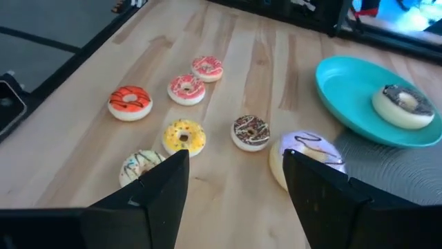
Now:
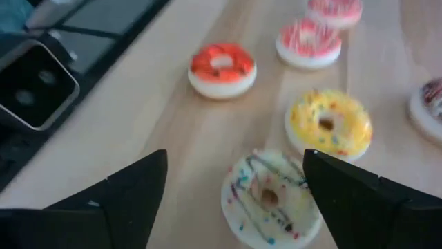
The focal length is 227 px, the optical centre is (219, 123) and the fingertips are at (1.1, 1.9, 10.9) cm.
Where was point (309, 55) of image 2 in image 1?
[184, 98]
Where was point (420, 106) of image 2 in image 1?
[233, 129]
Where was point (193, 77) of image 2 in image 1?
[111, 107]
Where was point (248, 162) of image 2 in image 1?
[135, 156]
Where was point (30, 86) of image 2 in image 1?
out of view
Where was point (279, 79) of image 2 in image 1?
[167, 110]
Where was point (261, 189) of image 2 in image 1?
[141, 169]
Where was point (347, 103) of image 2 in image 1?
[194, 127]
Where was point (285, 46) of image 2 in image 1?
[171, 91]
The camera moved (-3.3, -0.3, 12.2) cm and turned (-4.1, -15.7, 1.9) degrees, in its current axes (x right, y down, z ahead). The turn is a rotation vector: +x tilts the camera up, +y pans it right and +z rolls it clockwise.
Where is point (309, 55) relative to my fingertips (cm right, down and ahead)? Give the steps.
In image 1: (184, 98)
Lens distortion: small
Without the rotation = (184, 98) rotated by (4.1, 15.7, -1.9) degrees = (245, 82)
Disparity in x = 245 − 309 = -64 px
Pixels from centre = 245 − 219 = 26 px
Depth = (focal length × move right − pixels from centre × move ahead) ÷ disparity = (227 × (-3.3) − 26 × 12.2) ÷ (-64) = (-749.1 − 317.2) ÷ (-64) = -1066.3 ÷ (-64) = 16.7 cm
Right of the camera = (x − centre x) × depth ÷ focal length = (309 − 219) × 16.7 ÷ 227 = 6.6 cm
Down from the camera = (y − centre y) × depth ÷ focal length = (55 − 123) × 16.7 ÷ 227 = -5.0 cm
Offset = (right, down, depth) − fingertips = (6.6, -5.0, 16.7) − (1.1, 1.9, 10.9) = (5.5, -6.9, 5.8) cm
Between the fingers? no
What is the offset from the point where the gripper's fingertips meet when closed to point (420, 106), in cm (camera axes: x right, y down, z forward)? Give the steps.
In image 1: (233, 129)
Lens distortion: small
Without the rotation = (233, 129) rotated by (4.1, 15.7, -1.9) degrees = (298, 111)
Disparity in x = 298 − 420 = -122 px
Pixels from centre = 298 − 219 = 79 px
Depth = (focal length × move right − pixels from centre × move ahead) ÷ disparity = (227 × (-3.3) − 79 × 12.2) ÷ (-122) = (-749.1 − 963.8) ÷ (-122) = -1712.9 ÷ (-122) = 14.0 cm
Right of the camera ≈ 12.6 cm
Down from the camera ≈ -1.0 cm
Offset = (right, down, depth) − fingertips = (12.6, -1.0, 14.0) − (1.1, 1.9, 10.9) = (11.5, -2.9, 3.1) cm
Between the fingers? no
